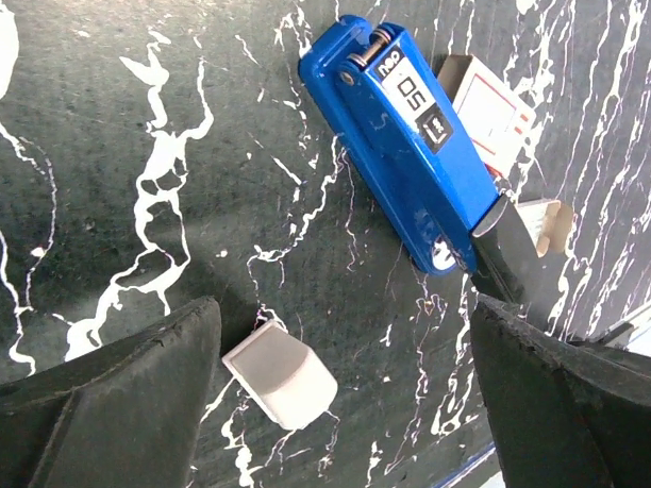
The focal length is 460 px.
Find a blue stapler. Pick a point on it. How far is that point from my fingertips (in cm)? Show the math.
Where the fingertips would meet: at (343, 307), depth ≈ 14.9 cm
Blue stapler: at (380, 98), depth ≈ 15.5 cm
Forward = object depth − fingertip depth = 15.5 − 14.9 = 0.6 cm
Right of the fingertips ≈ 1.2 cm
Down from the fingertips ≈ -7.0 cm
Straight-line distance = √(forward² + right² + down²) = √(0.6² + 1.2² + (-7.0)²) = 7.1 cm
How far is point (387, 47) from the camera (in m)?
0.151
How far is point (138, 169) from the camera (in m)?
0.148
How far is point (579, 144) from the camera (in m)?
0.325
